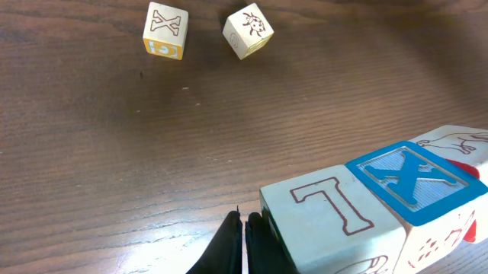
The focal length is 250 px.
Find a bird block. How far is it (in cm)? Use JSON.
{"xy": [248, 31], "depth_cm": 20.6}
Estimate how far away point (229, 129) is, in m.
0.226
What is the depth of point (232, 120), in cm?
22.7
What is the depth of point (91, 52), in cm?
20.2
